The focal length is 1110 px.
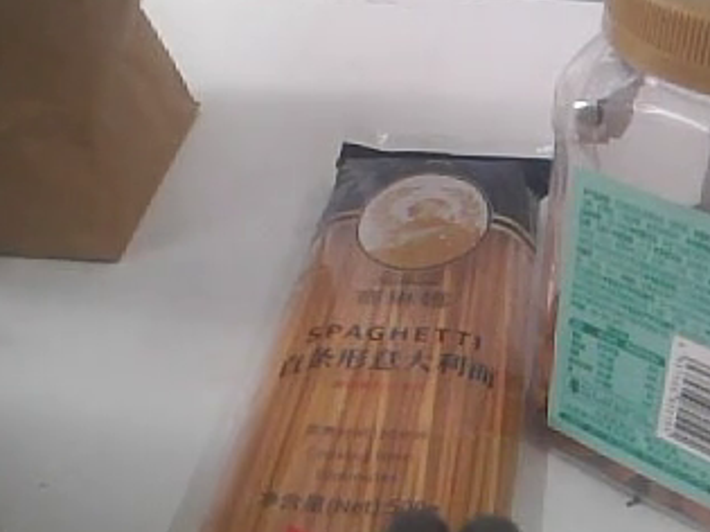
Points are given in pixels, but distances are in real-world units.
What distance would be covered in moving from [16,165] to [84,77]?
43 mm

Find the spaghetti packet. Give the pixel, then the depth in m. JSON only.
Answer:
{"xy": [357, 463], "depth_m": 0.330}

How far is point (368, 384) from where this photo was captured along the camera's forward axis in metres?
0.36

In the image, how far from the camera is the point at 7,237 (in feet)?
1.49

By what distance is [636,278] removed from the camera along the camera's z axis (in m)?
0.31

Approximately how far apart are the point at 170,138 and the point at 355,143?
0.09 metres

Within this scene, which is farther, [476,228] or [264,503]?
[476,228]

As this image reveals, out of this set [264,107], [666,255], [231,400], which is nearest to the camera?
[666,255]

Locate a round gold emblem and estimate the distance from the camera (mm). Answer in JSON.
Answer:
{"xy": [422, 222], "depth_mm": 434}

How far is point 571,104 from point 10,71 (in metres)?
0.21

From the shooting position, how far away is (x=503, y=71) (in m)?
0.63

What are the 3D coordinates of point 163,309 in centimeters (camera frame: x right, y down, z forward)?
(-7.5, 1.7, 44.4)

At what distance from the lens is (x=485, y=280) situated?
1.320 ft

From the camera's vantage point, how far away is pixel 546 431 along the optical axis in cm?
36.8

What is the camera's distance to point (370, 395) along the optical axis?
35.2 cm

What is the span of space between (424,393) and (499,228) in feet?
0.33

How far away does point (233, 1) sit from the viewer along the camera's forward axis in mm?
728

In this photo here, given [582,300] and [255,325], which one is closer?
[582,300]

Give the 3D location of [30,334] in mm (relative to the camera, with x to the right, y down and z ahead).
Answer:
(-121, 26, 431)
